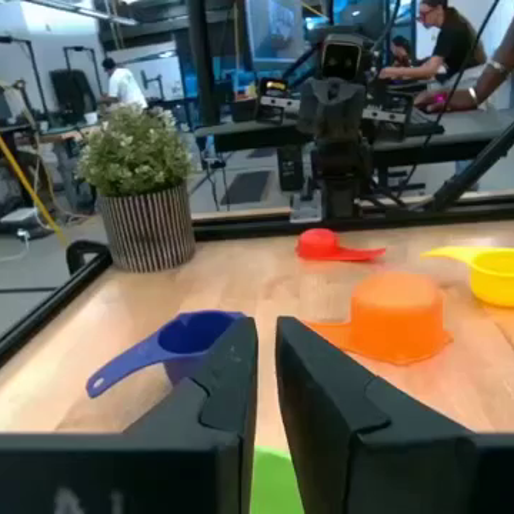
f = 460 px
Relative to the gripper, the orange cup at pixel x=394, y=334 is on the right.
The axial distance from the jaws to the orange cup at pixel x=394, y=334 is 9.9 inches.
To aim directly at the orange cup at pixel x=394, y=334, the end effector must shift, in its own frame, down.
